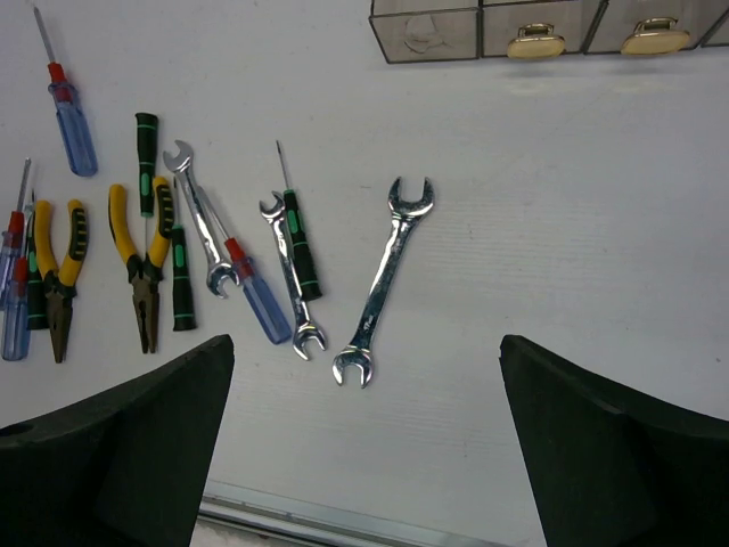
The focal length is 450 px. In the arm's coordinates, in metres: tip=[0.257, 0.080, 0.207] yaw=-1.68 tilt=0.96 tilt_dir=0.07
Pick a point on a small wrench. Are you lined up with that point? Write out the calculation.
Small wrench: pixel (275, 215)
Where the gripper would land if lowered straight down: (432, 329)
Gap right in the picture ≈ -0.136 m
Gap up in the picture ≈ 0.100 m
Picture right, in the arm's axes = (cos(yaw), sin(yaw)) = (cos(-1.68), sin(-1.68)) = (-0.109, -0.994)
Picture up, in the arm's axes = (-sin(yaw), cos(yaw)) = (0.994, -0.109)
Move = gap right × picture right + gap up × picture up = -0.136 × (-0.109, -0.994) + 0.100 × (0.994, -0.109) = (0.114, 0.124) m
Goal = tip + move = (0.257, 0.080) + (0.114, 0.124) = (0.371, 0.204) m
Length of the move = √(0.114² + 0.124²) = 0.168 m
Lined up (within 0.02 m)? 0.168 ≥ 0.02, so no
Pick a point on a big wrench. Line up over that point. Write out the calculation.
Big wrench: pixel (180, 164)
Where the gripper would land if lowered straight down: (432, 329)
Gap right in the picture ≈ -0.232 m
Gap up in the picture ≈ 0.155 m
Picture right, in the arm's axes = (cos(yaw), sin(yaw)) = (cos(-1.68), sin(-1.68)) = (-0.109, -0.994)
Picture up, in the arm's axes = (-sin(yaw), cos(yaw)) = (0.994, -0.109)
Move = gap right × picture right + gap up × picture up = -0.232 × (-0.109, -0.994) + 0.155 × (0.994, -0.109) = (0.179, 0.214) m
Goal = tip + move = (0.257, 0.080) + (0.179, 0.214) = (0.436, 0.294) m
Length of the move = √(0.179² + 0.214²) = 0.279 m
Lined up before moving (within 0.02 m)? 0.279 ≥ 0.02, so no
